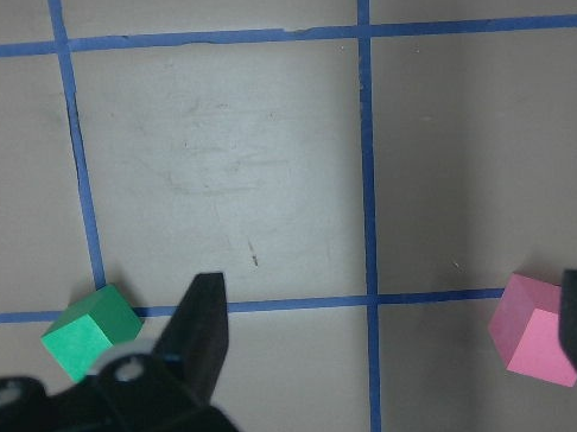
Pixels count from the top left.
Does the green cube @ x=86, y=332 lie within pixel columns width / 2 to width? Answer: no
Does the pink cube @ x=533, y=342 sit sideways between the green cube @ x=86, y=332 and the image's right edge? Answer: yes
